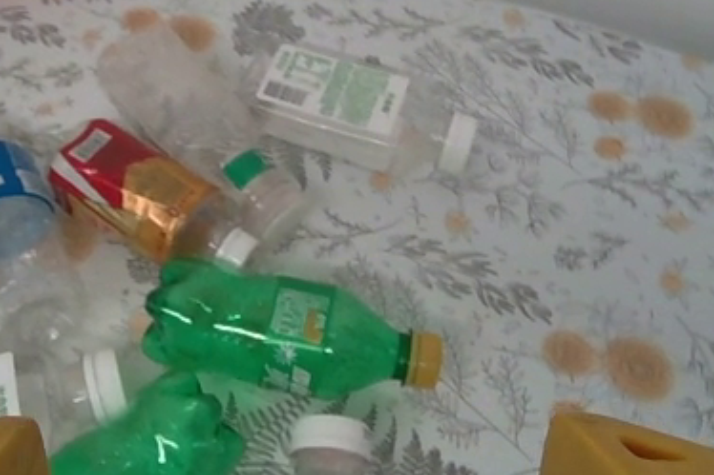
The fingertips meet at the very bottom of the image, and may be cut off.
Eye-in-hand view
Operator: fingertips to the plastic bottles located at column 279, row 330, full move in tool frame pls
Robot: 0.2 inches to the left; 6.6 inches down; 9.6 inches forward
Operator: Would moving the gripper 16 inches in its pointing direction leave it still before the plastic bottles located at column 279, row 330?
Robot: No
